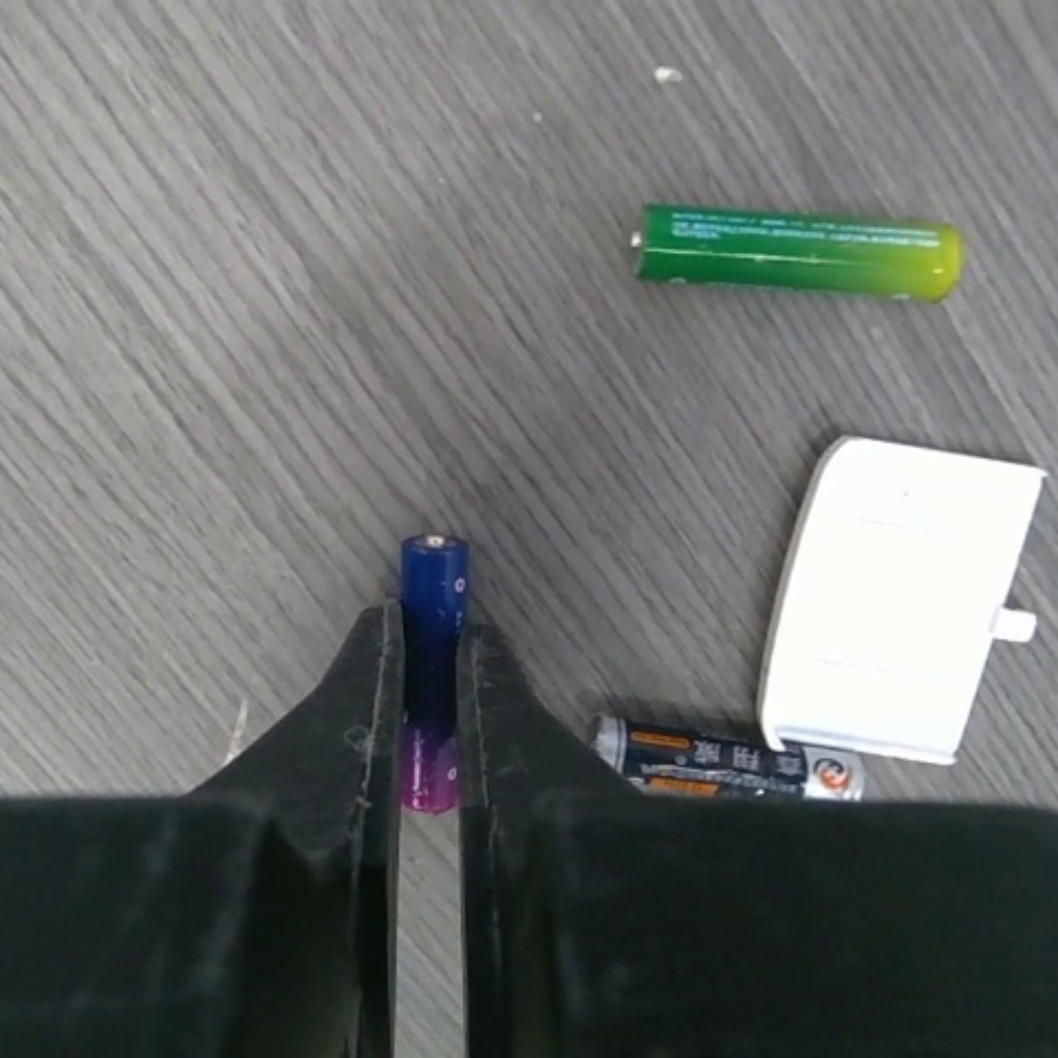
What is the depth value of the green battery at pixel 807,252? 12.8 centimetres
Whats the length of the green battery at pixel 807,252 4.4 centimetres
